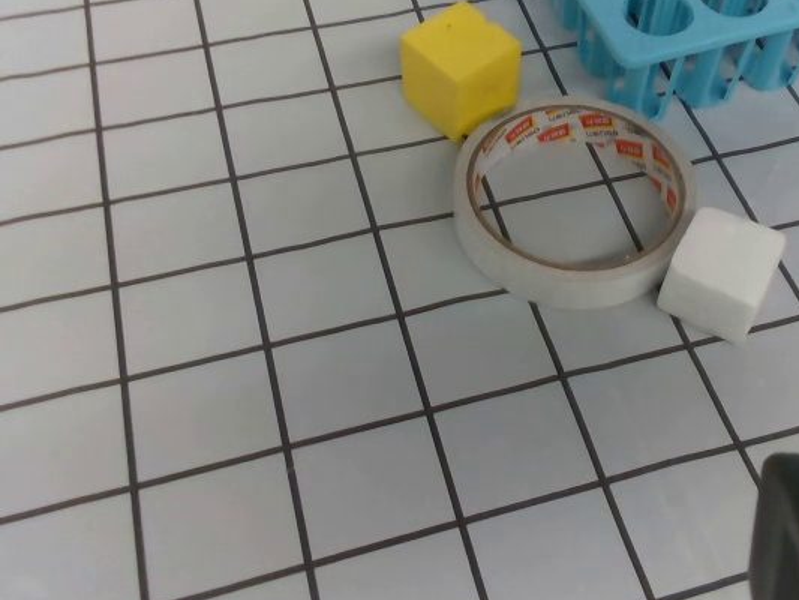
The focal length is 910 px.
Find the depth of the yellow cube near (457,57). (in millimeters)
371 mm
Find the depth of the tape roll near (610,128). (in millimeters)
387 mm
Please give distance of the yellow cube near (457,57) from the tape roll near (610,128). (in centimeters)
7.1 cm
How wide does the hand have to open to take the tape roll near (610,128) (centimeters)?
9.3 cm
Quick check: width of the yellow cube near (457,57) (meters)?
0.054 m
